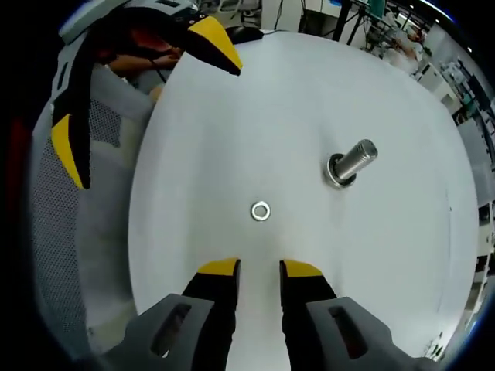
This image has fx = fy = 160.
how wide the small washer at pixel [261, 204] is (millimeters)? Roughly is fine. Just the number.

19

distance from camera to the large bolt (millimeters)? Roughly is fine. Just the number.

135

